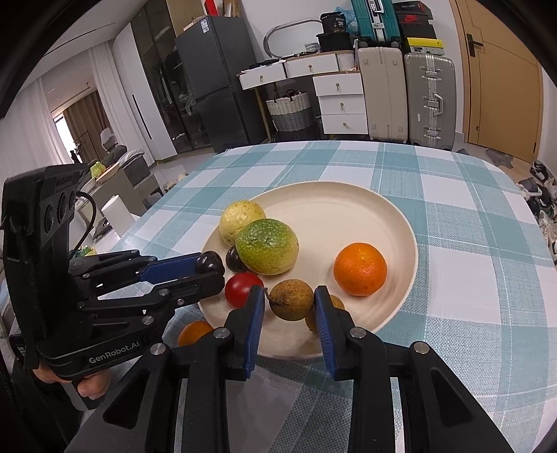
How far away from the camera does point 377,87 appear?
3.390 ft

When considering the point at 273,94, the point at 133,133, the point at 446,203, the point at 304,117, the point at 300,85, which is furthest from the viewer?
the point at 133,133

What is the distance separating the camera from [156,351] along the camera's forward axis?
0.198 feet

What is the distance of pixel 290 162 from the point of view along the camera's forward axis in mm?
367

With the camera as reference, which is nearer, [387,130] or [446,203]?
[446,203]

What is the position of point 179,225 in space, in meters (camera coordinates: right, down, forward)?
(-0.171, -0.025, 0.304)

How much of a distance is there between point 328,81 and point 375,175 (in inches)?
52.47

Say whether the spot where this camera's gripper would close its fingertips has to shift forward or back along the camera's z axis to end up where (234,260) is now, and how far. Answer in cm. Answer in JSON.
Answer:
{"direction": "forward", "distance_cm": 5.9}

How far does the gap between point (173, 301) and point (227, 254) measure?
0.08m

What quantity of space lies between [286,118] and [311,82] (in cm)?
44.6

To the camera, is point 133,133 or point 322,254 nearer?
point 322,254

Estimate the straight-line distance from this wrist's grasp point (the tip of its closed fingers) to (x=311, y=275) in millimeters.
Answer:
56

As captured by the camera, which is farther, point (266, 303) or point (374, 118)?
point (374, 118)

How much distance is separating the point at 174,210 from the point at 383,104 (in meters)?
1.42

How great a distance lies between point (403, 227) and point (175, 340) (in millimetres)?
232

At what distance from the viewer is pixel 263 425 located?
10.3 centimetres

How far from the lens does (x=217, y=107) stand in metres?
1.62

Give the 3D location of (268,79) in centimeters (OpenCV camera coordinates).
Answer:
(-15.1, -121.8, 126.8)

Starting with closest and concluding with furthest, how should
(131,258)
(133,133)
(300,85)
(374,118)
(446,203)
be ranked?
(131,258) < (446,203) < (374,118) < (300,85) < (133,133)

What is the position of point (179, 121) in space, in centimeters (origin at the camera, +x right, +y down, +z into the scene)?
(-131.7, -144.6, 201.5)

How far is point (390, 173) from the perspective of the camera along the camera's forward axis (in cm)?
27.7

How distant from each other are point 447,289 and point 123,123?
3.65 m

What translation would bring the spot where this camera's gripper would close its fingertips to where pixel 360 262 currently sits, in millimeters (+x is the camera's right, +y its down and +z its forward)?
(48, -22, 12)

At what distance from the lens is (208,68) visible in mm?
1324

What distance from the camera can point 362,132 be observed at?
1345 mm

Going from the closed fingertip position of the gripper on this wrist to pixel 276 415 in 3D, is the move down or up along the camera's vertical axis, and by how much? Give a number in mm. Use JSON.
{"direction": "down", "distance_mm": 79}

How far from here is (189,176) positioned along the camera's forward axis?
459mm
